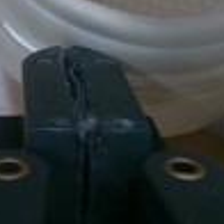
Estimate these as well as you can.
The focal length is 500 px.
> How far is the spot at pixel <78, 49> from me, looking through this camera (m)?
It's roughly 0.104 meters from the lens.
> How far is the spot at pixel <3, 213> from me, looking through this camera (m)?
It's roughly 0.064 meters from the lens.
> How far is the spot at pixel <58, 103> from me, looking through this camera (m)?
It's roughly 0.085 meters from the lens.
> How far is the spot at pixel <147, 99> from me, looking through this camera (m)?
It's roughly 0.113 meters from the lens.
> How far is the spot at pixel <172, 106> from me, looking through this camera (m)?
It's roughly 0.118 meters from the lens.
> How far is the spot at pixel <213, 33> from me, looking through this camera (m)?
It's roughly 0.098 meters from the lens.
